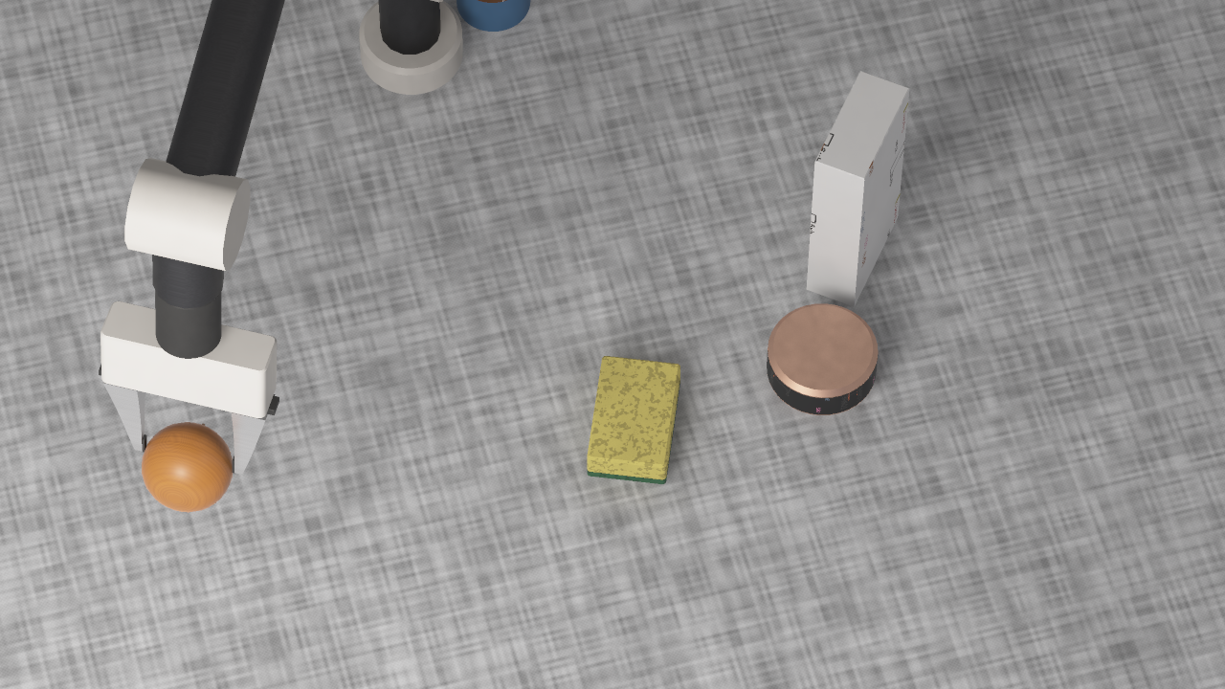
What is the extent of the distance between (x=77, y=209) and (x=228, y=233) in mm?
678

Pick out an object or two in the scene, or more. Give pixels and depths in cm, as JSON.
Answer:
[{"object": "sponge", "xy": [634, 420], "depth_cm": 394.9}, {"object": "box", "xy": [857, 188], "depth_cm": 389.6}]

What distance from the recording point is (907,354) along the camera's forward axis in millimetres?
4014

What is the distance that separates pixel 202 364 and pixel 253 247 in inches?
20.80

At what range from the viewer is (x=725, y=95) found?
4.142 metres

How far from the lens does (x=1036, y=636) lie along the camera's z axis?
388.3 cm

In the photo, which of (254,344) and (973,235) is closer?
(254,344)

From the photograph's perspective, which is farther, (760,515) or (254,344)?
(760,515)

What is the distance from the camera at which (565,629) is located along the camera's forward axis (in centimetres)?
388.5

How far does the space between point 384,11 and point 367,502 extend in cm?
41.0

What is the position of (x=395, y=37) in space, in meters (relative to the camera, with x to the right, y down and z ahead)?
(-0.172, -0.244, 4.104)

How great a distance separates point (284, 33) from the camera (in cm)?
417.2

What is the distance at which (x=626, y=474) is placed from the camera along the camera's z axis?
3944 mm

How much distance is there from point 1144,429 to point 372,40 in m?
0.691

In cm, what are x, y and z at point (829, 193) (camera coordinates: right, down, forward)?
(16.4, -11.4, 391.9)

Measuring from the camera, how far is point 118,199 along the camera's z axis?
408.7 centimetres

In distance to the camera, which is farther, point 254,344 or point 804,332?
point 804,332

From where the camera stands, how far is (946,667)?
3.869 m
